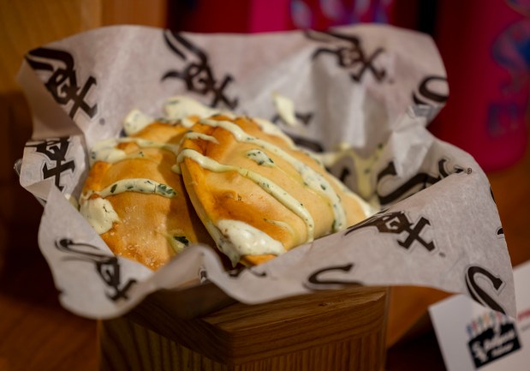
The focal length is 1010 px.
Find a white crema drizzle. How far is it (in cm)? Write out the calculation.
Location: (296, 164)
Edges: (204, 119), (344, 212)
Apparent span = √((344 - 204)² + (212 - 119)²) = 168 px
Real span ≈ 8.8 cm
Depth = focal length × real span / apparent span = 1010 × 8.8 / 168 = 52.9 cm
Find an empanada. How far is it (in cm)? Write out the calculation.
Location: (260, 188)
Edges: (181, 147), (339, 230)
Apparent span = √((339 - 181)² + (230 - 147)²) = 178 px
Real span ≈ 8.8 cm
Depth = focal length × real span / apparent span = 1010 × 8.8 / 178 = 49.9 cm
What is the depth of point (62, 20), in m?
0.605
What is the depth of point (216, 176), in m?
0.500
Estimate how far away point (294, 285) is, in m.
0.433
